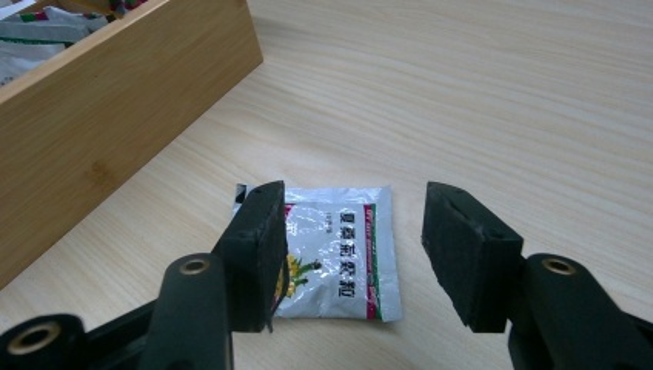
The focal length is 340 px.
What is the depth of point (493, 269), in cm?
6.9
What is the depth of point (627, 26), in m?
0.251
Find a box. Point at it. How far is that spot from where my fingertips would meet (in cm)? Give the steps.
Where the fingertips would meet: at (352, 204), depth ≈ 11.2 cm
Box: at (99, 108), depth ≈ 17.9 cm
Ahead = object depth - fingertip depth = 17.9 - 11.2 = 6.7 cm
Right of the fingertips ≈ -13.1 cm
Down from the fingertips ≈ -4.8 cm
Distance = sqrt(ahead^2 + right^2 + down^2) = sqrt(6.7^2 + (-13.1)^2 + (-4.8)^2) = 15.5 cm
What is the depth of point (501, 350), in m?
0.135
